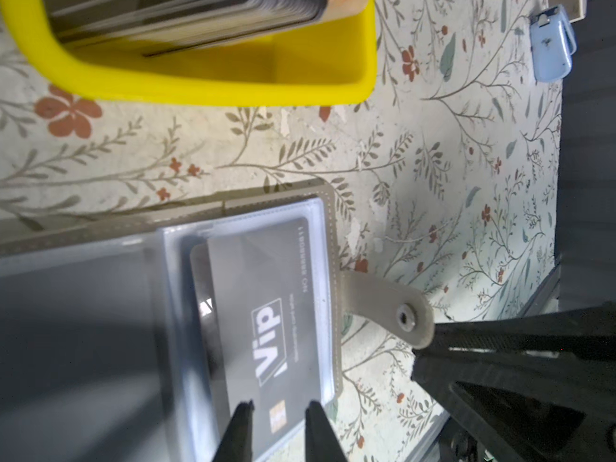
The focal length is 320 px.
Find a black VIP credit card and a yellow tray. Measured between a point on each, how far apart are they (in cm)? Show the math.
Black VIP credit card: at (263, 309), depth ≈ 12.3 cm
Yellow tray: at (313, 65), depth ≈ 11.1 cm
Difference in the image plane ≈ 8.4 cm
Depth difference = 12.3 − 11.1 = 1.2 cm
Straight-line distance = √(difference in the image plane² + depth difference²) = √(8.4² + 1.2²) = 8.5 cm
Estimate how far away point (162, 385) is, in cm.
9.8
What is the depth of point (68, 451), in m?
0.084
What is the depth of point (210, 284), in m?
0.106
